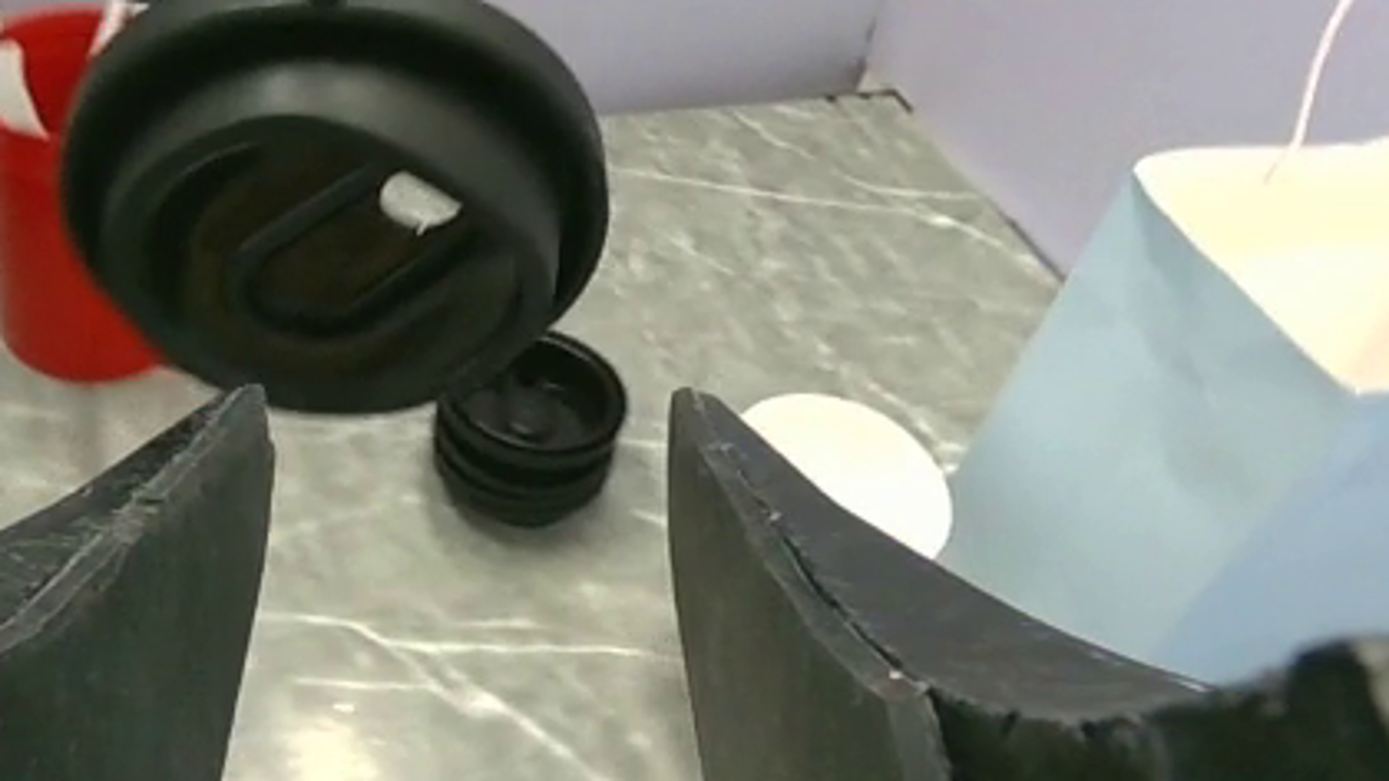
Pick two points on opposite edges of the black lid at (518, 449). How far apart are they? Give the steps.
True span ~ 9.5 cm
Edges: (450, 494), (619, 384)
Span in the image = sqrt((619 - 450)**2 + (494 - 384)**2) = 202 px
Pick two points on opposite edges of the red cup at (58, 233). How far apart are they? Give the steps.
True span ~ 17.8 cm
Edges: (23, 18), (83, 380)
Span in the image = sqrt((83 - 23)**2 + (380 - 18)**2) = 367 px
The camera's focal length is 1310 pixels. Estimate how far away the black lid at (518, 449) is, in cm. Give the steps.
Depth = focal length * true span / span in the image = 1310 * 9.5 / 202 = 61.6 cm
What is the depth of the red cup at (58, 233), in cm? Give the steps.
Depth = focal length * true span / span in the image = 1310 * 17.8 / 367 = 63.5 cm
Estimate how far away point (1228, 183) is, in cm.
45.2
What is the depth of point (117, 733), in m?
0.093
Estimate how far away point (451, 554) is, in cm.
60.7
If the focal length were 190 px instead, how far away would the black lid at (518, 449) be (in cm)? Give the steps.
Depth = focal length * true span / span in the image = 190 * 9.5 / 202 = 8.9 cm
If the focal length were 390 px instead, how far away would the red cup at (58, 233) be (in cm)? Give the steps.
Depth = focal length * true span / span in the image = 390 * 17.8 / 367 = 18.9 cm
